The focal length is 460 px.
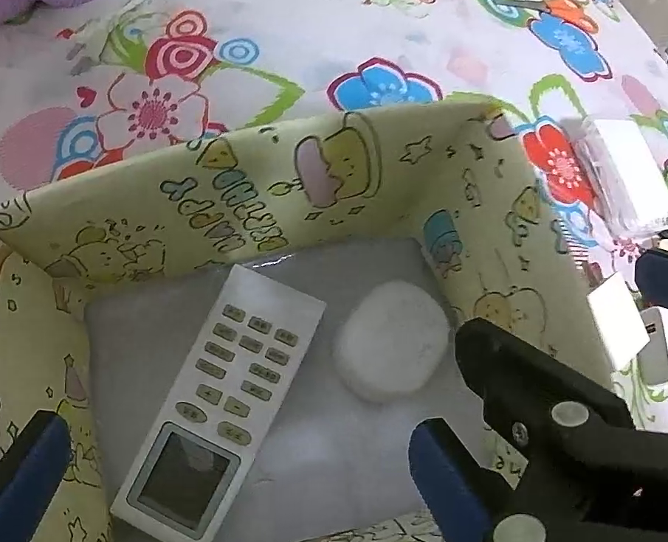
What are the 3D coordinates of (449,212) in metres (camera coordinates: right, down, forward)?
(0.051, -0.025, 0.193)

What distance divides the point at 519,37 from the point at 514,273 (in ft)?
0.88

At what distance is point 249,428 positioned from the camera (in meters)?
0.17

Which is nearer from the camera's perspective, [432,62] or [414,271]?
[414,271]

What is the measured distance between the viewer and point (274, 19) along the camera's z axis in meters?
0.29

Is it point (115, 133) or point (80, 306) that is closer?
point (80, 306)

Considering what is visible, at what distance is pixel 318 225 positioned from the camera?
0.19 metres

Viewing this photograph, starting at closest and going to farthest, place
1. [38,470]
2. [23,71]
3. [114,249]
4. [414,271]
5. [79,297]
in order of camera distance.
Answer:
1. [38,470]
2. [114,249]
3. [79,297]
4. [414,271]
5. [23,71]

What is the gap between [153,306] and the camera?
0.640ft

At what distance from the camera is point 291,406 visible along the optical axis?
0.19 metres

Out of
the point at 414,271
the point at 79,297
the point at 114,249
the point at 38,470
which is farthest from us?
the point at 414,271

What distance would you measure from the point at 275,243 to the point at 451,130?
87mm

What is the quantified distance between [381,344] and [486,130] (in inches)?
3.75

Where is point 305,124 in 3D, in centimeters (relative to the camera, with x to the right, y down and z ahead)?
(-0.8, -4.6, 13.7)

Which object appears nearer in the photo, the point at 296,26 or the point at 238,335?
the point at 238,335

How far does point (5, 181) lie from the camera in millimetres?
219

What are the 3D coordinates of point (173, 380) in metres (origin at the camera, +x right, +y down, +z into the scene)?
(-0.070, 0.049, 0.187)

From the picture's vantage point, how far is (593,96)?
314mm

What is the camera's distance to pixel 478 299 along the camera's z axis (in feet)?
0.60

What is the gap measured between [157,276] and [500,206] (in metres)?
0.14

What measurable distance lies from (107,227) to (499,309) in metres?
0.15

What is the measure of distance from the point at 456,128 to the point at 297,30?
182mm

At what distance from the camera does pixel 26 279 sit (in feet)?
0.44
